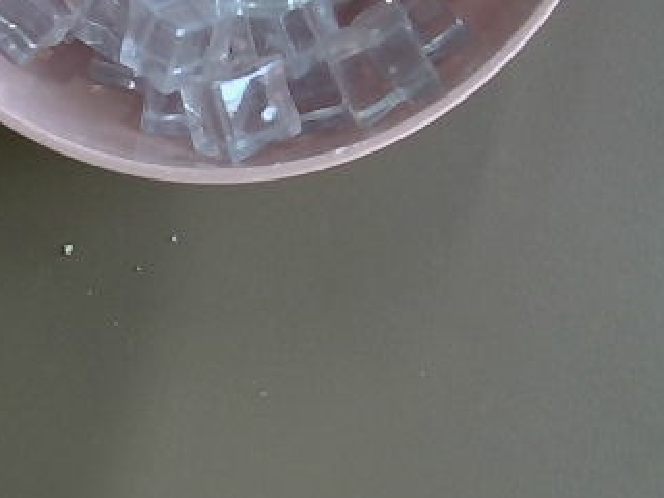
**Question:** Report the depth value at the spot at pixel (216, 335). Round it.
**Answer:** 33 cm

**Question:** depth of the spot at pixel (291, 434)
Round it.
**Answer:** 34 cm

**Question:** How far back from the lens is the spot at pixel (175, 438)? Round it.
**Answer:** 34 cm

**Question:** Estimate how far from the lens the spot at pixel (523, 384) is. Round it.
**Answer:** 34 cm

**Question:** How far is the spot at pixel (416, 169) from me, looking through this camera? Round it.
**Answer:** 33 cm

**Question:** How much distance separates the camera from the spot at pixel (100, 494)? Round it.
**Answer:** 34 cm

